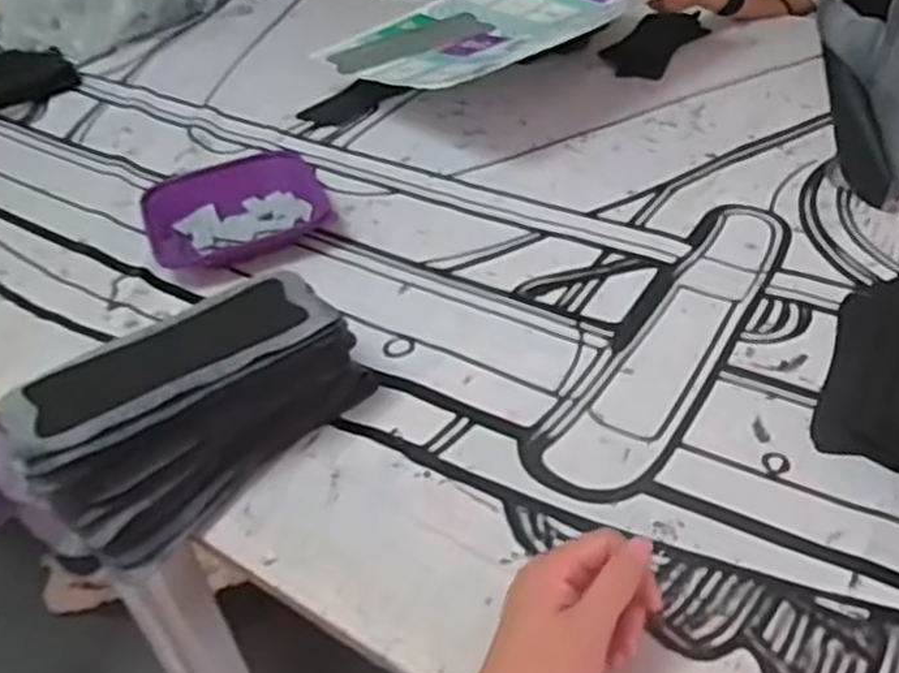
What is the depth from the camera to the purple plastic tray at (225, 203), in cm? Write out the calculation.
Edges: (147, 237), (324, 187)
Actual size across the view ≈ 20.4 cm
Apparent size = sqrt((324 - 147)^2 + (237 - 187)^2) = 184 px
Focal length ≈ 850 px
Distance = focal length * actual size / apparent size = 850 * 20.4 / 184 = 94.2 cm
